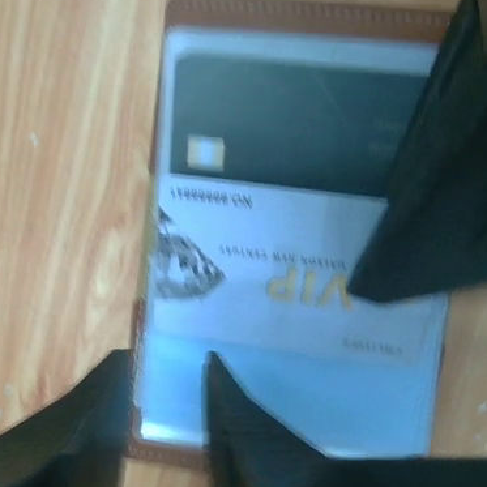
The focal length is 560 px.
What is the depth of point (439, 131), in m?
0.119
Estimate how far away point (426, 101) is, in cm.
14.7
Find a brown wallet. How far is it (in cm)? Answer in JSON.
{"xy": [273, 13], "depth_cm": 17.2}
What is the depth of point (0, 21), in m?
0.190
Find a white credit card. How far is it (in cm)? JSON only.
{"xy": [257, 248], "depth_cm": 17.7}
